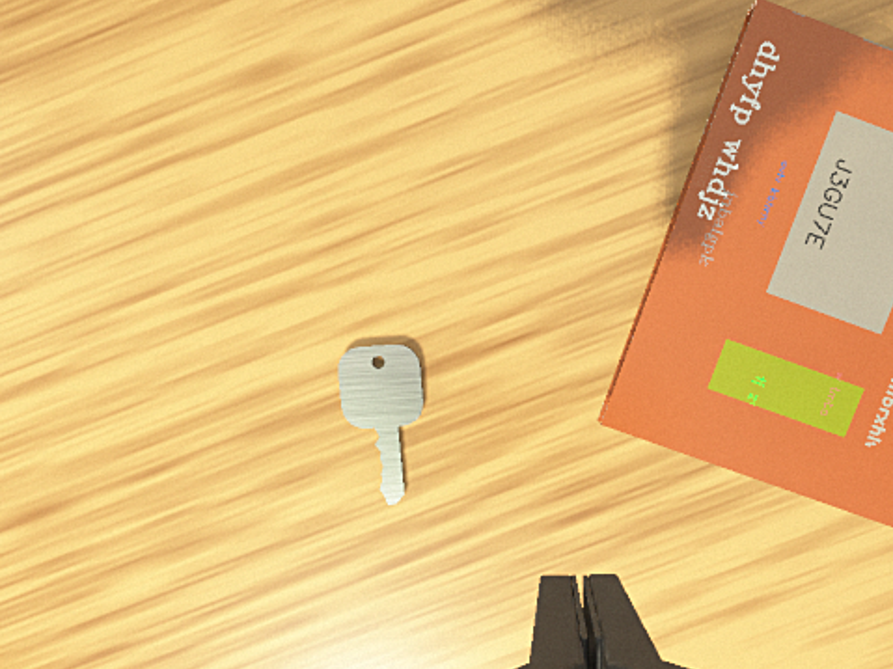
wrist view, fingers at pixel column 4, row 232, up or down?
up

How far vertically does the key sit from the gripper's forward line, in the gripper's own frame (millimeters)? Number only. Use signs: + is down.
-28

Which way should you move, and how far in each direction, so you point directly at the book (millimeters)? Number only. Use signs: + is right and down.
[89, -62]

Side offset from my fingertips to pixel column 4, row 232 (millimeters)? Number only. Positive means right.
-168

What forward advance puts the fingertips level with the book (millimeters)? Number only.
96

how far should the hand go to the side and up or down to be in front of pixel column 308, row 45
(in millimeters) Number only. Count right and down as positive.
[-74, -134]

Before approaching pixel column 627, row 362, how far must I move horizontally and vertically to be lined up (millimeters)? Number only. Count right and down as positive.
[21, -41]

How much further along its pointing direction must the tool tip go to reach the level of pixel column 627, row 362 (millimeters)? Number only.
94

